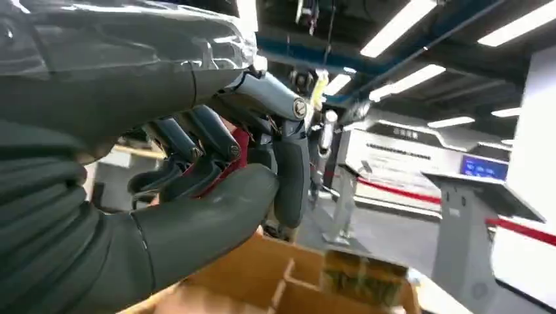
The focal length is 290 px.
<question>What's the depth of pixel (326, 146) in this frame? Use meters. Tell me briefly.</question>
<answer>Seen from the camera, pixel (326, 146) lies at a depth of 2.17 meters.</answer>
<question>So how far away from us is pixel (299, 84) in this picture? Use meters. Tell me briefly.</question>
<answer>Along the camera's viewing axis, pixel (299, 84) is 2.38 meters out.</answer>
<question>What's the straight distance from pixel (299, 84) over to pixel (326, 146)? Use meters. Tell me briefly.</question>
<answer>Measured point to point, pixel (299, 84) and pixel (326, 146) are 0.59 meters apart.</answer>
